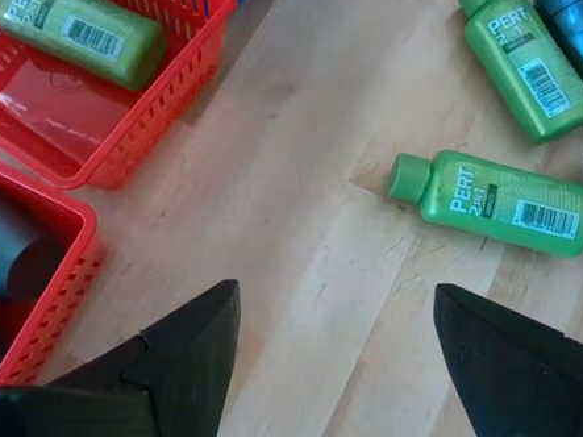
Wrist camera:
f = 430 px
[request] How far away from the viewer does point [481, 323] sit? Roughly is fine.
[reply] ~3 in
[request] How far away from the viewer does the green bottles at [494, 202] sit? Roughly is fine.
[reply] ~8 in
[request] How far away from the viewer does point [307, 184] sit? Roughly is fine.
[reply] ~9 in
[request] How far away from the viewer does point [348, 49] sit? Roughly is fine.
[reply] ~10 in
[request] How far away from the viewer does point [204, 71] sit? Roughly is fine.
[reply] ~9 in
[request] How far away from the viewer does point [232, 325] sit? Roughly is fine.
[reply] ~4 in
